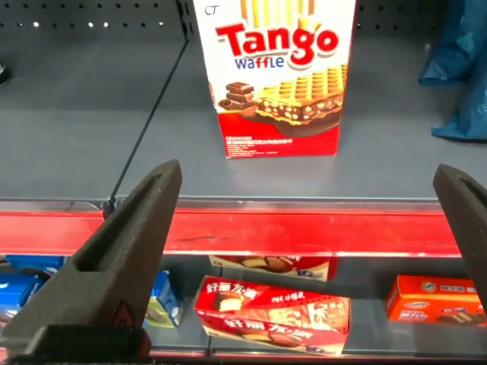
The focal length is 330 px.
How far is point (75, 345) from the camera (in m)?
0.061
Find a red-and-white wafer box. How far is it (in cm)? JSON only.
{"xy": [278, 76], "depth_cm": 22.4}
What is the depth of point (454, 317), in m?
0.547
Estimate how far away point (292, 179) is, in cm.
26.3
